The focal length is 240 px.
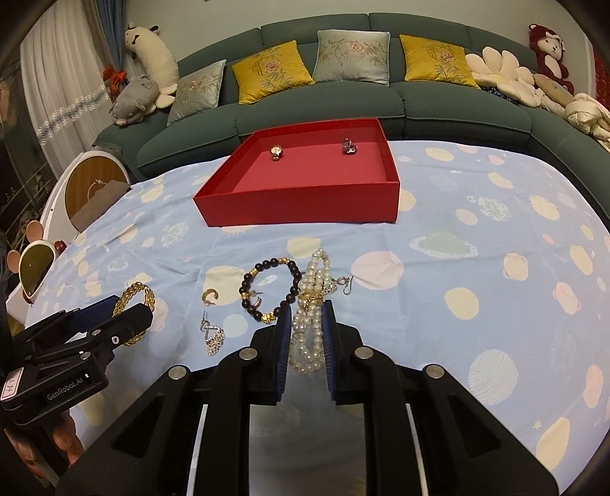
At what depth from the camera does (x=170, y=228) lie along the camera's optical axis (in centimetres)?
32.3

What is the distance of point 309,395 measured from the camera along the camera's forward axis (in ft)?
0.461

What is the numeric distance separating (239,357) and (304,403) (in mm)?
98

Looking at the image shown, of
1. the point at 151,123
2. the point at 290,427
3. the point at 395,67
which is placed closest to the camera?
the point at 290,427

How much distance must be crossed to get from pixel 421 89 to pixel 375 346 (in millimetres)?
1061

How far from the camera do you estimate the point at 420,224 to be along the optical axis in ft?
0.765

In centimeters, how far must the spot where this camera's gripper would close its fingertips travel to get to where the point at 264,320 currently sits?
7.3

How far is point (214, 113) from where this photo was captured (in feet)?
3.288

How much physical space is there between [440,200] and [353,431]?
263mm

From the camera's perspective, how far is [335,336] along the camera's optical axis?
86 mm

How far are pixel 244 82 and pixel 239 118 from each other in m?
0.386

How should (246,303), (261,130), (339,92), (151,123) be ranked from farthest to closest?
1. (151,123)
2. (339,92)
3. (261,130)
4. (246,303)

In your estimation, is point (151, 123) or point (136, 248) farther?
point (151, 123)

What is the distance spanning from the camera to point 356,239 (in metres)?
0.235

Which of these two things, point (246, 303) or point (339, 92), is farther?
point (339, 92)

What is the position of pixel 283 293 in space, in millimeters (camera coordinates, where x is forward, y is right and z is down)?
(206, -20, 41)

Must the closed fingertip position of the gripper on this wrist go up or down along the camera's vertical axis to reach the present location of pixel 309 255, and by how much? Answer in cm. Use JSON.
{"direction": "up", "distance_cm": 2.8}

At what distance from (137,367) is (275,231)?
216mm

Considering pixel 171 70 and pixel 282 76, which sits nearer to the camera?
pixel 282 76

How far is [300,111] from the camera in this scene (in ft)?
2.704

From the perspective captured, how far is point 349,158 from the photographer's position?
36.3cm

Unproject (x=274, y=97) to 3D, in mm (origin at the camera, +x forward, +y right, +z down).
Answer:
(961, -150, -725)

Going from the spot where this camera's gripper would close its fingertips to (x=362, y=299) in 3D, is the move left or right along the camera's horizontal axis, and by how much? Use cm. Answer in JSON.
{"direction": "right", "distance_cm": 4.6}

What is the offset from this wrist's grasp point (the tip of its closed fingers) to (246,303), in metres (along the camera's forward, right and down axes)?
(0.069, -0.053, 0.013)

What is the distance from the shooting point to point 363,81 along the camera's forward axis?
3.152 feet

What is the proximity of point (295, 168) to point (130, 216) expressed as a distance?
361 millimetres

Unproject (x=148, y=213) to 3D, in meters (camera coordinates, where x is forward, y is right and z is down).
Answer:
(0.368, -0.294, -0.063)
